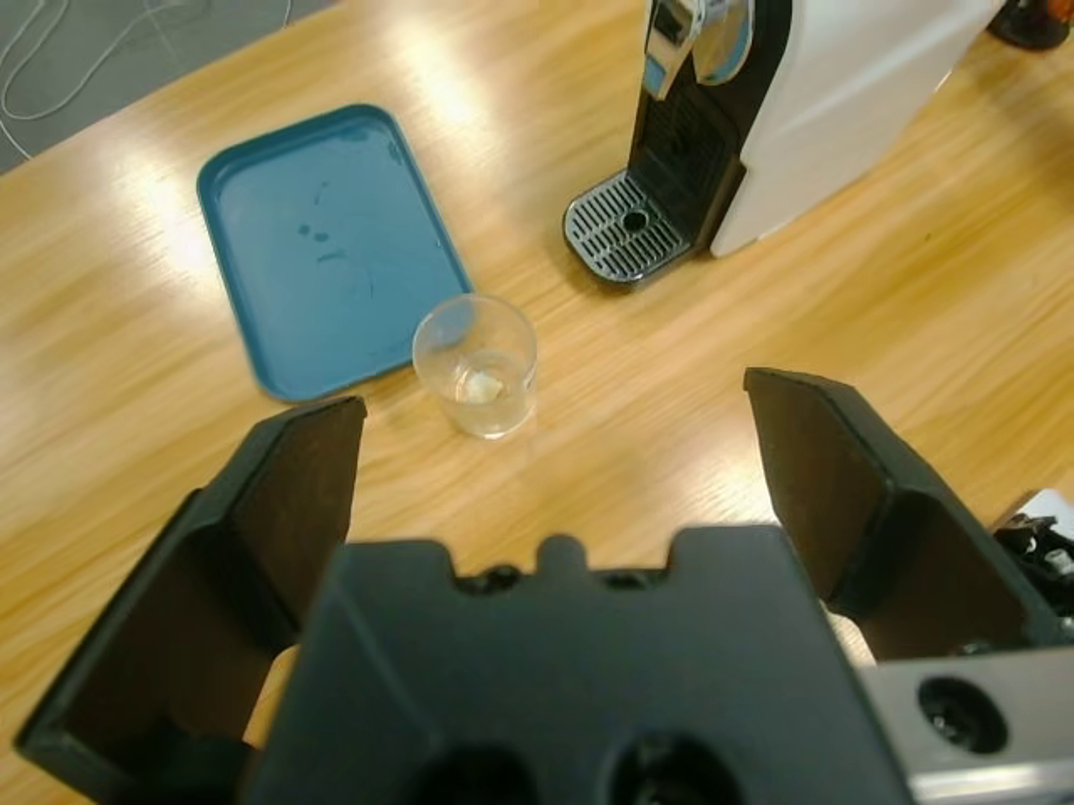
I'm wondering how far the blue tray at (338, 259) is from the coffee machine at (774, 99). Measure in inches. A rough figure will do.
Best guess: 12 in.

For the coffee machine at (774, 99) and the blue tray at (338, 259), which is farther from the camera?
The blue tray lies farther out.

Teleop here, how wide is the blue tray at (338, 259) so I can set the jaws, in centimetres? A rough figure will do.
Maybe 17 cm.

